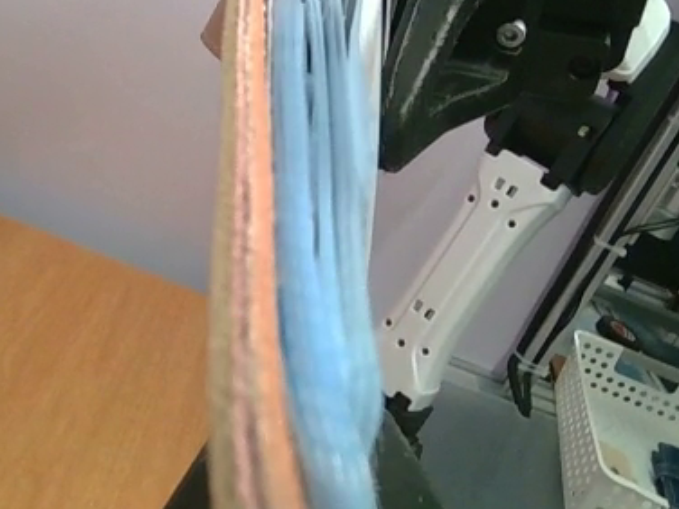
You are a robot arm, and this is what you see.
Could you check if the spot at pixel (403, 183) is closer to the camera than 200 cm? Yes
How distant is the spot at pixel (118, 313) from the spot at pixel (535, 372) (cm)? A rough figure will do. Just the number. 51
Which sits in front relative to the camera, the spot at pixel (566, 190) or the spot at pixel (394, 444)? spot at pixel (394, 444)
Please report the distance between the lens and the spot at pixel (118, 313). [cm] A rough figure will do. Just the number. 72
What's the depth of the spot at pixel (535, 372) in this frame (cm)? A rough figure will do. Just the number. 90
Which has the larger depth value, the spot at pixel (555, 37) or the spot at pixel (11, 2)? spot at pixel (11, 2)
